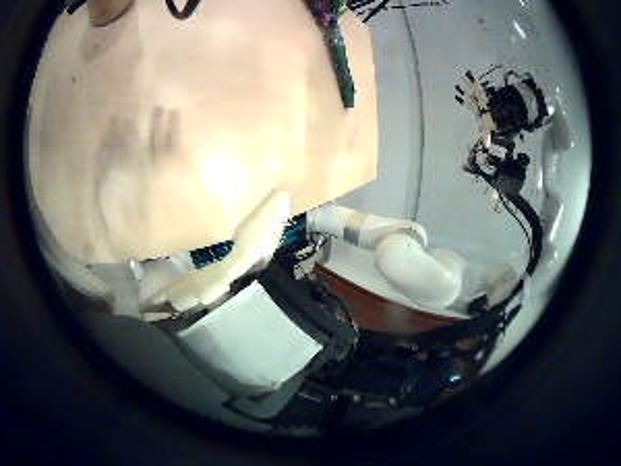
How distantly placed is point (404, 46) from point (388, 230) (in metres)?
1.224

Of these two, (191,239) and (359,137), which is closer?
(191,239)

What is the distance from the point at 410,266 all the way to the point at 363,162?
429 millimetres

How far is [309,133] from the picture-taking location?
31.5 cm

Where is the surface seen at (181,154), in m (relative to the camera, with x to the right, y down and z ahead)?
(-0.196, -0.091, 0.171)

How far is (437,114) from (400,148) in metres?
0.346

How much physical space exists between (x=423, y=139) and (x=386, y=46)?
2.479 ft

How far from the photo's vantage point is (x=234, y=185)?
25.5 cm

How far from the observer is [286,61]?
183 millimetres

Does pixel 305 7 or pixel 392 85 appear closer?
pixel 305 7

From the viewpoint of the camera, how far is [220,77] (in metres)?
0.138

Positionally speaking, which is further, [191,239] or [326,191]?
[326,191]

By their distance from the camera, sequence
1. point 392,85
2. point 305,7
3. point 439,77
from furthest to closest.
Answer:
point 392,85 > point 439,77 > point 305,7

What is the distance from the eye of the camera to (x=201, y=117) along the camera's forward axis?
0.160 meters

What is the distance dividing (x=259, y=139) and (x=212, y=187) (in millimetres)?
122

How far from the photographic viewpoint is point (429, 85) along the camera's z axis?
51.9 cm

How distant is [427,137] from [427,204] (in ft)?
1.512

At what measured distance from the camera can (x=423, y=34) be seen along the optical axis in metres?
0.274

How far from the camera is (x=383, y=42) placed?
45.8 centimetres

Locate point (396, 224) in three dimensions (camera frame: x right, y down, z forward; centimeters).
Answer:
(20.0, -0.4, 36.0)

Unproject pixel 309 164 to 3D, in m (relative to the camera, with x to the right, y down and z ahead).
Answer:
(-0.002, -0.161, 0.357)

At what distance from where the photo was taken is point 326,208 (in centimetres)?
47.9

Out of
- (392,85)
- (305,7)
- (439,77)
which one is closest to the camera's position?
(305,7)
